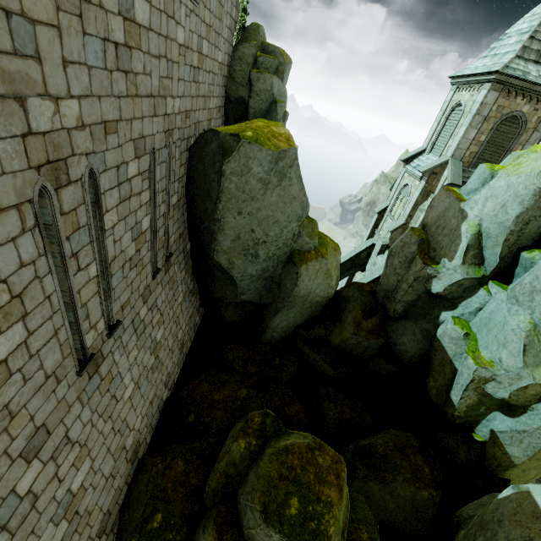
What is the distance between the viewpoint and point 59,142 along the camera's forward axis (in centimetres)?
348

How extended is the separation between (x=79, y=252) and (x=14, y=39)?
2.68 m

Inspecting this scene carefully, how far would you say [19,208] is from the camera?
10.3 feet

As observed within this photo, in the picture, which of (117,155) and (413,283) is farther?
(413,283)

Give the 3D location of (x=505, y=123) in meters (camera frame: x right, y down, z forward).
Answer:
(15.15, -9.47, 17.47)

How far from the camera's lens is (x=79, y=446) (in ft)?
17.5

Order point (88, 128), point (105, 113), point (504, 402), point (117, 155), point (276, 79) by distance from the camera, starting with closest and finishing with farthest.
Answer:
point (88, 128)
point (105, 113)
point (117, 155)
point (504, 402)
point (276, 79)

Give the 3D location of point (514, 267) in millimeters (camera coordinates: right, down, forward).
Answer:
(7734, -94, 8578)

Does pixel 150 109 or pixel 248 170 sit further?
pixel 248 170

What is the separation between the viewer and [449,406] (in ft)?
31.1

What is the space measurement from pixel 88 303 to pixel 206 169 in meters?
4.73

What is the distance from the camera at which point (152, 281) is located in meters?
7.93

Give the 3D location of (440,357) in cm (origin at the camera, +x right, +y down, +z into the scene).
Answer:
(611, 314, 971)

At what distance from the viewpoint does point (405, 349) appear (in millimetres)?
11344

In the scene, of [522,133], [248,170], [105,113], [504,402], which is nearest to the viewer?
[105,113]

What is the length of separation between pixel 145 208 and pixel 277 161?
365 cm

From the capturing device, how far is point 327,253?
10781 millimetres

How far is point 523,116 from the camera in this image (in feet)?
56.1

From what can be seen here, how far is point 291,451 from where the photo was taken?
20.5ft

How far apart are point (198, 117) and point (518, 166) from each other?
32.3 feet

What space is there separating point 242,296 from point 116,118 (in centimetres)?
696

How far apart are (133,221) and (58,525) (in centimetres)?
595
